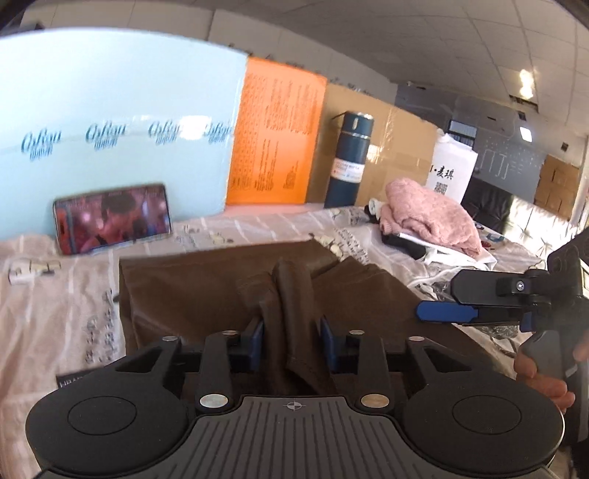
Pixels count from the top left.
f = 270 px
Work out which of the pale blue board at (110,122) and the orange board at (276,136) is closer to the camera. pale blue board
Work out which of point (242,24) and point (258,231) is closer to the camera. point (258,231)
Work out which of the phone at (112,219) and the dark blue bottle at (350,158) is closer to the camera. phone
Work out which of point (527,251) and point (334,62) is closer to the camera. point (527,251)
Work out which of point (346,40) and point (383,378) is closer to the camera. point (383,378)
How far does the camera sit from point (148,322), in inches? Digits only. 5.4
